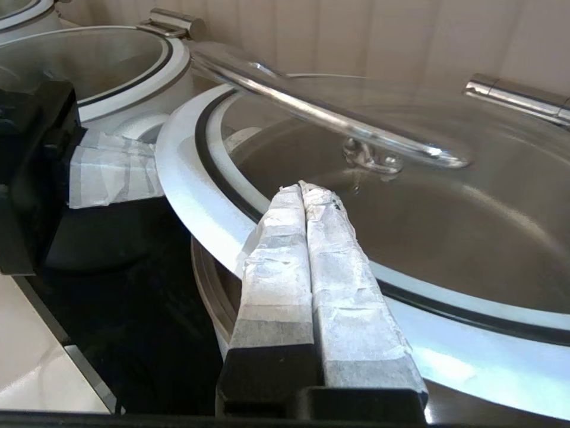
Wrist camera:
When you look at this photo, can you tell me which of the two, the point at (481, 352) or the point at (110, 377), is positioned farther away from the camera that took it?
the point at (110, 377)
what is distance of the point at (535, 238) to the camera
Use cm.
28.4 cm
Looking at this photo, what's the depth of the point at (107, 255) (cm)?
39.5 cm
